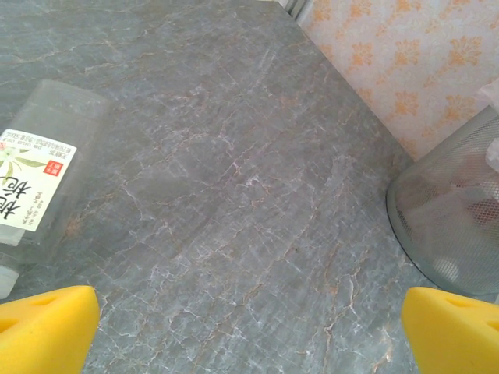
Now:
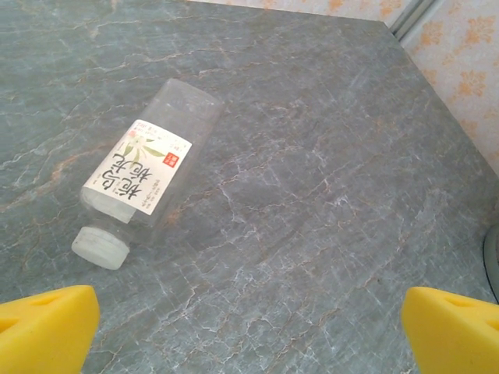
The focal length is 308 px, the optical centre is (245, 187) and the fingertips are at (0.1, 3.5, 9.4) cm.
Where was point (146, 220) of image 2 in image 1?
[31, 237]
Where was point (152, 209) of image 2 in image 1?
[36, 224]
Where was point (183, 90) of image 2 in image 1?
[62, 91]
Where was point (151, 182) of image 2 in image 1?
[31, 196]
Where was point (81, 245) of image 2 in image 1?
out of view
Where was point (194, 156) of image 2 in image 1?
[88, 159]
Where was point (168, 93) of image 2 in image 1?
[46, 96]
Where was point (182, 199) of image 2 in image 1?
[81, 207]
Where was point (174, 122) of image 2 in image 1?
[61, 127]
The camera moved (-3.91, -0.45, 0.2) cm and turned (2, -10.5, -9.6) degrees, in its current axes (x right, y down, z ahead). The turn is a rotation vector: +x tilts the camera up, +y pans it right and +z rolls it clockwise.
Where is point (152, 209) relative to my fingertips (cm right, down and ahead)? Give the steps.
In image 1: (36, 224)
Lens distortion: small
With the camera's turn undone = (36, 224) rotated by (-2, 10.5, 9.6) degrees = (106, 203)
Parallax in x = 106 - 152 = -46 px
Pixels from centre = 106 - 245 = -139 px
Depth = (focal length × move right - pixels from centre × move ahead) / parallax = (308 × (-3.91) - (-139) × 0.2) / (-46) = (-1204.28 - (-27.8)) / (-46) = -1176.48 / (-46) = 25.6 cm
Right of the camera = (x - centre x) × depth / focal length = (152 - 245) × 25.6 / 308 = -7.7 cm
Down from the camera = (y - centre y) × depth / focal length = (209 - 187) × 25.6 / 308 = 1.8 cm
Offset = (right, down, depth) - fingertips = (-7.7, 1.8, 25.6) - (0.1, 3.5, 9.4) = (-7.8, -1.7, 16.2) cm
Would the fingertips close on that exact spot? no
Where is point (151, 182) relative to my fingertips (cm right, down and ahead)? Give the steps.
In image 1: (31, 196)
Lens distortion: small
With the camera's turn undone = (31, 196) rotated by (-2, 10.5, 9.6) degrees = (106, 177)
Parallax in x = 106 - 151 = -45 px
Pixels from centre = 106 - 245 = -139 px
Depth = (focal length × move right - pixels from centre × move ahead) / parallax = (308 × (-3.91) - (-139) × 0.2) / (-45) = (-1204.28 - (-27.8)) / (-45) = -1176.48 / (-45) = 26.1 cm
Right of the camera = (x - centre x) × depth / focal length = (151 - 245) × 26.1 / 308 = -8.0 cm
Down from the camera = (y - centre y) × depth / focal length = (182 - 187) × 26.1 / 308 = -0.4 cm
Offset = (right, down, depth) - fingertips = (-8.0, -0.4, 26.1) - (0.1, 3.5, 9.4) = (-8.1, -3.9, 16.7) cm
Would the fingertips close on that exact spot? no
